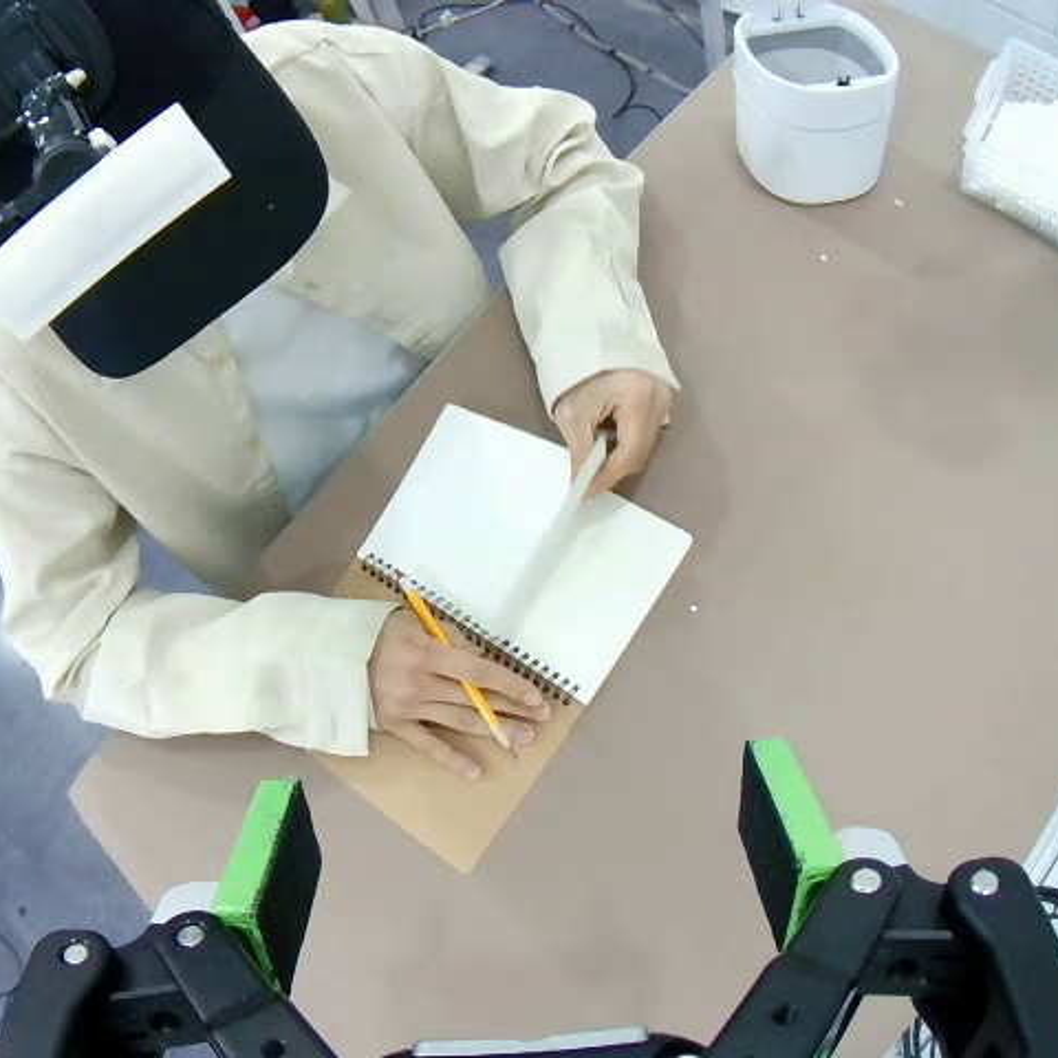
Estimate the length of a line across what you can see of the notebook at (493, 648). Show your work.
Physical span ≈ 20.5 cm
Endpoints: (355, 560), (586, 707)
Apparent span = sqrt((586 - 355)^2 + (707 - 560)^2) = 274 px
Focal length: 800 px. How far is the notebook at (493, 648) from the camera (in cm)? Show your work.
Distance = focal length * physical span / apparent span = 800 * 20.5 / 274 = 59.9 cm
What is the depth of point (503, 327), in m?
0.643
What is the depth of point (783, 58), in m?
0.573
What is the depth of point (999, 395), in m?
0.515
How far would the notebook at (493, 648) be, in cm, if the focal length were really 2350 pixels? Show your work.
Distance = focal length * physical span / apparent span = 2350 * 20.5 / 274 = 175.8 cm
